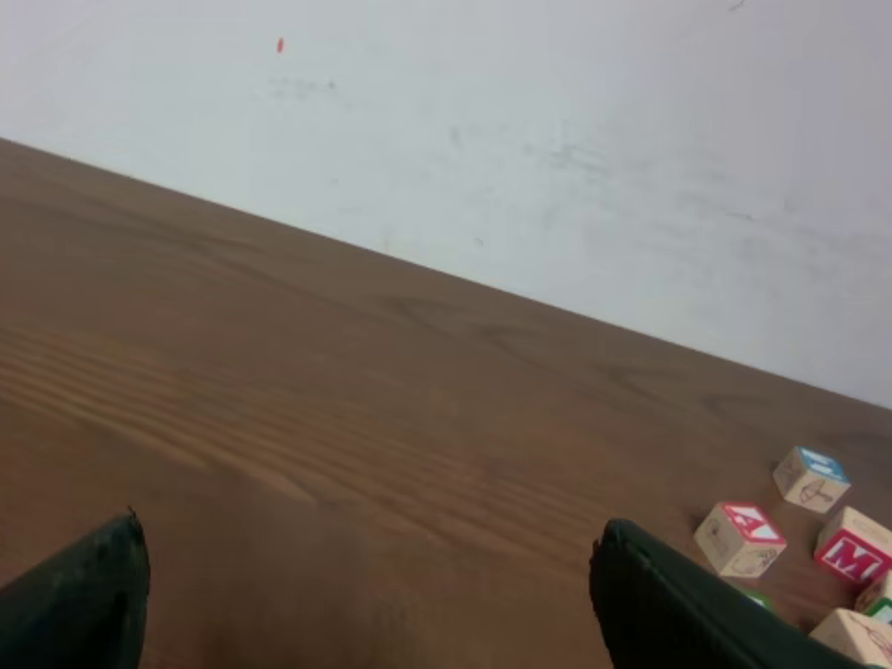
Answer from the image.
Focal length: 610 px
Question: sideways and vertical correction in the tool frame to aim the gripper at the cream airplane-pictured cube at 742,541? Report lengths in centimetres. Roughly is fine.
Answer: 21 right / 18 down

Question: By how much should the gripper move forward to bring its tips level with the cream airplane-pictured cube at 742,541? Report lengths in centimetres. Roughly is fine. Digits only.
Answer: 18

